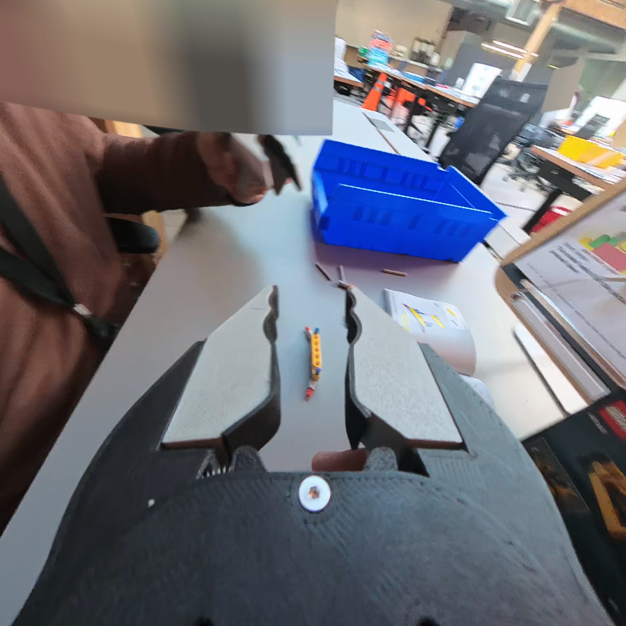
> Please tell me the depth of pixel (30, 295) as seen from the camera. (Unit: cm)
22.1 cm
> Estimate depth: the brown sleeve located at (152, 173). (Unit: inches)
13.5 in
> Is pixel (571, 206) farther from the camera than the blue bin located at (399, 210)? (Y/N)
Y
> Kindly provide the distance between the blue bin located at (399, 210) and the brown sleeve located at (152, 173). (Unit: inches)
13.5 in
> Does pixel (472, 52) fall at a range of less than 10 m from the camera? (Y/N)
Y
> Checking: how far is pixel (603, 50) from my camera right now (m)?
4.687 m
